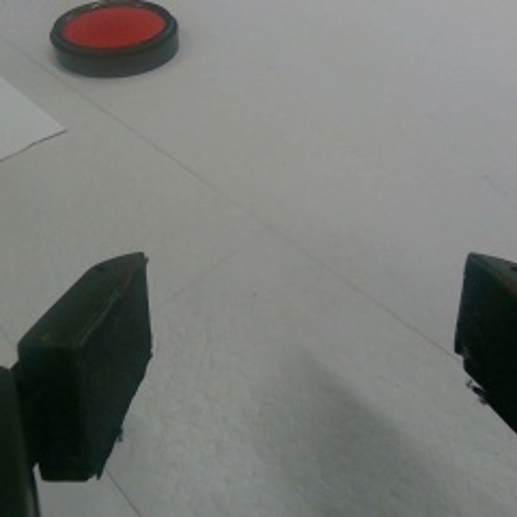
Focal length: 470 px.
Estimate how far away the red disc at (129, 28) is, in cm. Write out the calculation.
Actual size ≈ 5.5 cm
Edges: (65, 28), (164, 28)
Size in pixels = 164 - 65 = 99 px
Distance = focal length * actual size / size in pixels = 470 * 5.5 / 99 = 26.1 cm
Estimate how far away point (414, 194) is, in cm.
18.8
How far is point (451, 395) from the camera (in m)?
0.133
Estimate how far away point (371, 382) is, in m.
0.135
